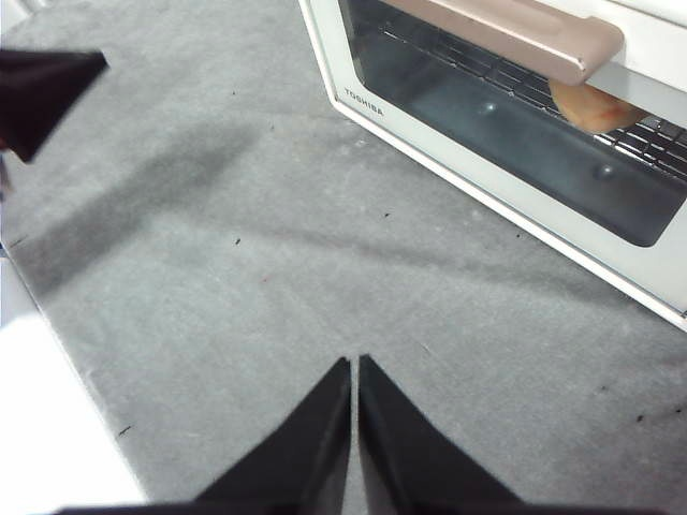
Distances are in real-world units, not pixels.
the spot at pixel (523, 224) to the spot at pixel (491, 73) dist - 150 mm.
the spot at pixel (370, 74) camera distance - 382 mm.
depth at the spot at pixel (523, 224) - 329 mm.
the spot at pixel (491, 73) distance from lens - 403 mm.
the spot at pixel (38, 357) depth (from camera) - 383 mm.
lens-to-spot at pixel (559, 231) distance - 308 mm.
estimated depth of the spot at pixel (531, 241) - 350 mm.
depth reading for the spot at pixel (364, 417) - 104 mm.
